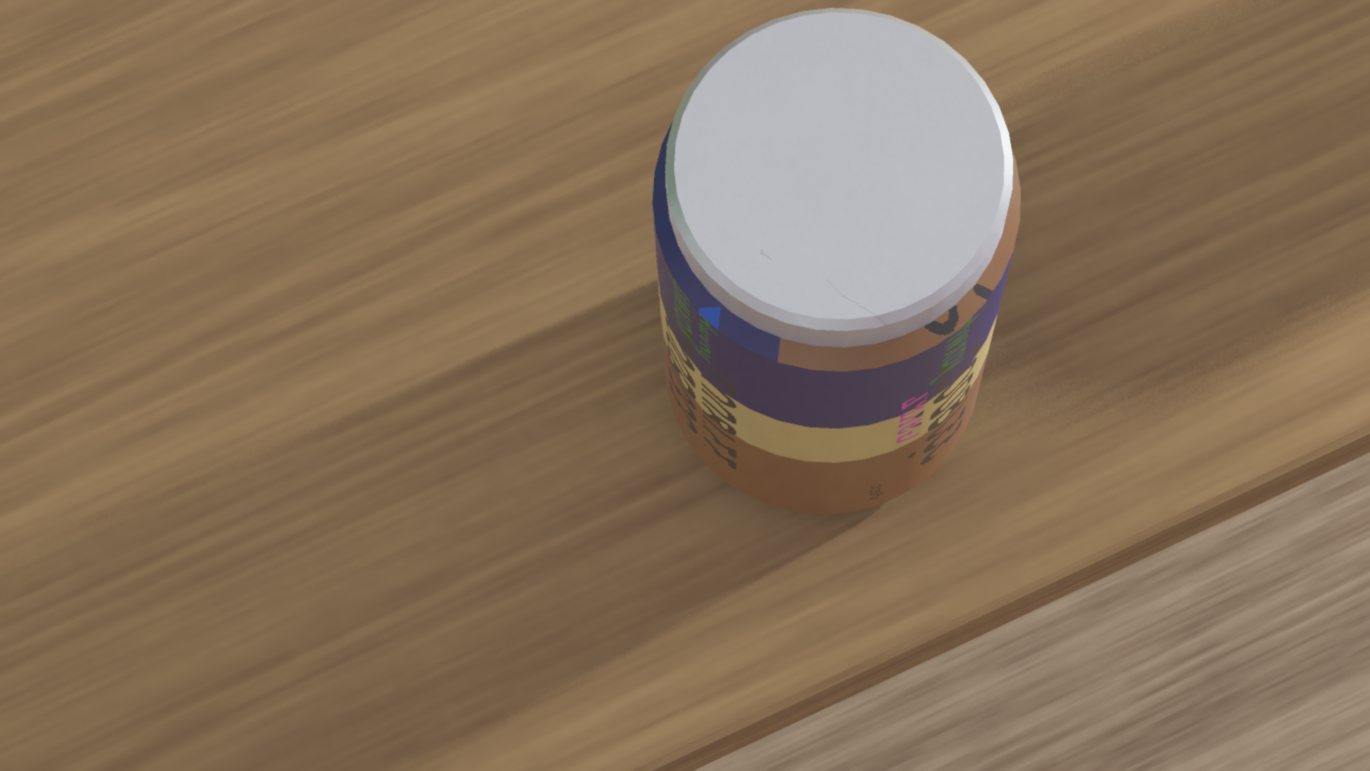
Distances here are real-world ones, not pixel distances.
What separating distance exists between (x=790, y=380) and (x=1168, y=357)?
160 millimetres

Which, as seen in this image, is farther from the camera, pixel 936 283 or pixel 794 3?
pixel 794 3

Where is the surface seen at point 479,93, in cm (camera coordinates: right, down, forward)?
(-5.6, -8.0, 82.3)

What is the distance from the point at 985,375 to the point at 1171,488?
0.188 feet

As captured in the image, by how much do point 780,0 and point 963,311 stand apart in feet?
0.624

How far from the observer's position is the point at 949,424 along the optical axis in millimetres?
748

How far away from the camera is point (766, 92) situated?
664 mm

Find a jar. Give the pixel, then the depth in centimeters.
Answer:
(832, 256), 65.2 centimeters

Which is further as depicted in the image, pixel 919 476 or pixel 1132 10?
pixel 1132 10

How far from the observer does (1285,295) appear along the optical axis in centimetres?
80.1

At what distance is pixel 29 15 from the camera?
0.833 meters

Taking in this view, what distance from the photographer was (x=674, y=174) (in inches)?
25.93

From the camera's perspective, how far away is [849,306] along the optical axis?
2.127 ft

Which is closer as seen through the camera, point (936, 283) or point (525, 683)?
point (936, 283)

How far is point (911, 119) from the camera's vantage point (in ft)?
2.171

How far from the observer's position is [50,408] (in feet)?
2.616

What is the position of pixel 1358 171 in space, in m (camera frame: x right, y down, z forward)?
(0.183, -0.058, 0.812)

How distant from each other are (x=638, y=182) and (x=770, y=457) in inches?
4.36
